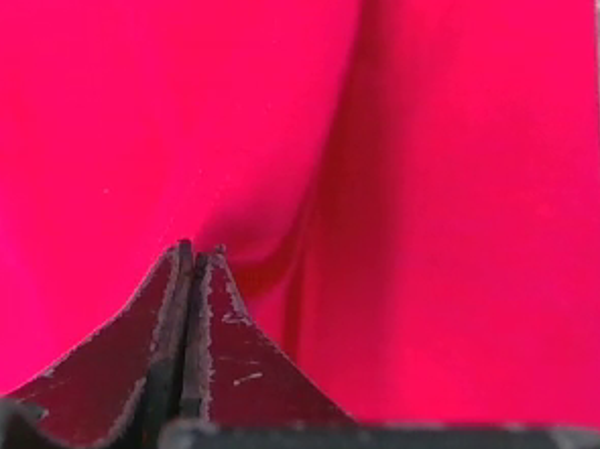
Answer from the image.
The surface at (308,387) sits 88 millimetres from the camera.
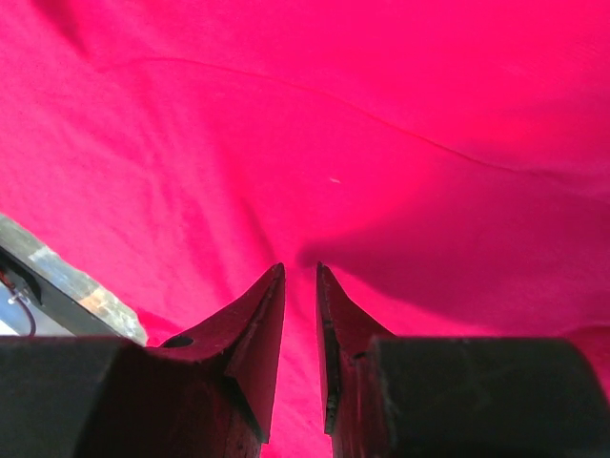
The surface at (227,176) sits 157 millimetres from the camera.
